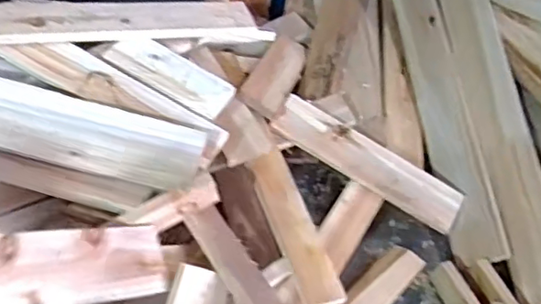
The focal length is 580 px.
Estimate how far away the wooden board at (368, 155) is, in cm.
78.1
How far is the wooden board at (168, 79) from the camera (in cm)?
73.6
